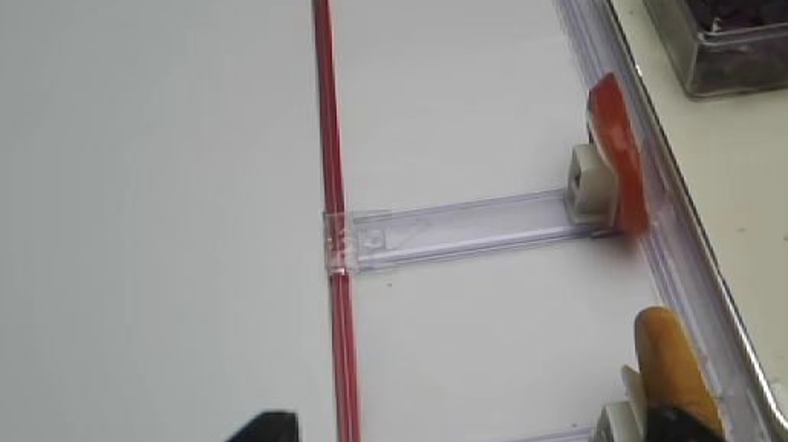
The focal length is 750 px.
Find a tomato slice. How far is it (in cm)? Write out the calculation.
Position in the image: (609, 121)
Edge pixels: (600, 82), (636, 234)
Size in the image = sqrt((636 - 600)**2 + (234 - 82)**2) = 156 px
Real size ~ 8.0 cm
Distance from the camera = focal length * real size / size in the image = 750 * 8.0 / 156 = 38.5 cm
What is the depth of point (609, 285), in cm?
38.5
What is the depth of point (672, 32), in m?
0.46
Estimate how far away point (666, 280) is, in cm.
38.4
